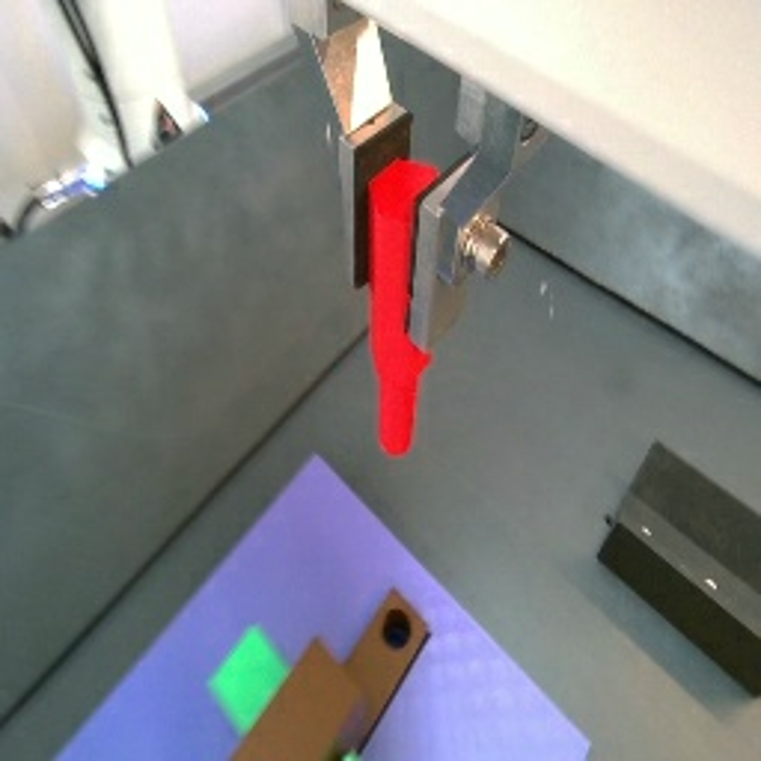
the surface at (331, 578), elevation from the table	5.4cm
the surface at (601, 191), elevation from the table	6.1cm
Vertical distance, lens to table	35.8cm
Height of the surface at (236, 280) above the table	8.7cm
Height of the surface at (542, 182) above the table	4.9cm
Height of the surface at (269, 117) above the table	15.1cm
